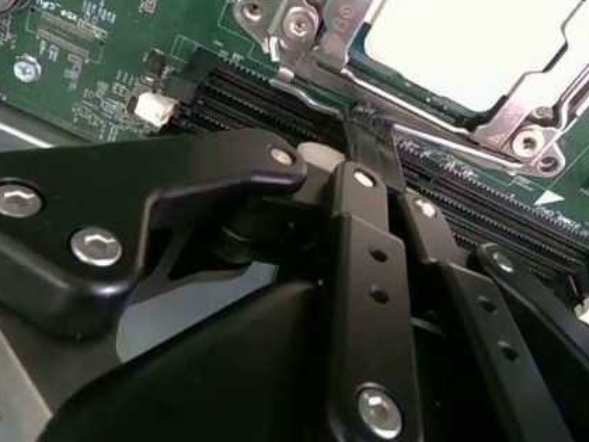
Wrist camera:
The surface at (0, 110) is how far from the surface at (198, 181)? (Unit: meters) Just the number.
0.10
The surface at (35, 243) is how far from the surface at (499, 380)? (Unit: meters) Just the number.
0.07
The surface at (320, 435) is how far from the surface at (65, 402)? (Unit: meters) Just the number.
0.03
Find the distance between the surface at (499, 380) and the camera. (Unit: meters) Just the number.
0.08
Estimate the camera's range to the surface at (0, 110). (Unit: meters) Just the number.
0.17
